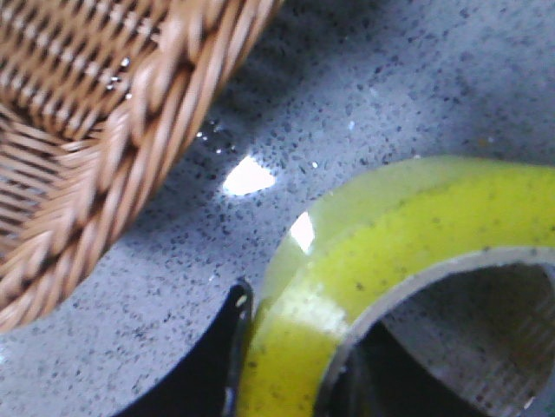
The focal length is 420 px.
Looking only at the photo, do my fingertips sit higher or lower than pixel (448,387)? Higher.
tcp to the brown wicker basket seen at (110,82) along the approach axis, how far 2.2 in.
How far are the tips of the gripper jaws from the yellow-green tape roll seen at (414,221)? 2.3 in.
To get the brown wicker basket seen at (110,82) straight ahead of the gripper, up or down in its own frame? Up.
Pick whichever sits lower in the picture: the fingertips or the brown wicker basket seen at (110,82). The fingertips.
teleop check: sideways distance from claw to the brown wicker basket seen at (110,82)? 2.3 in left.
